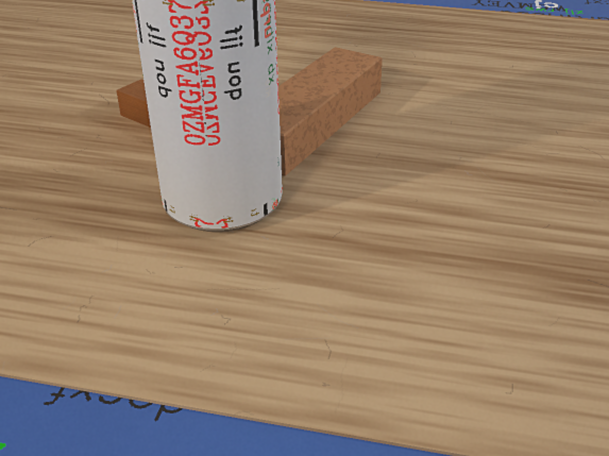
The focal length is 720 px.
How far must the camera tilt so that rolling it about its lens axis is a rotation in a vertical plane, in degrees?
36°
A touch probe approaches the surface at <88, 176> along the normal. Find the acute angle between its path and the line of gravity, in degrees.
0°
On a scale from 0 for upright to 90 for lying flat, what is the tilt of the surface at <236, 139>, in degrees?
0°
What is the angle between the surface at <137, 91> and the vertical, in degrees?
88°
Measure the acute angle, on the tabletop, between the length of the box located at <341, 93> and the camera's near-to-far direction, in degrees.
31°
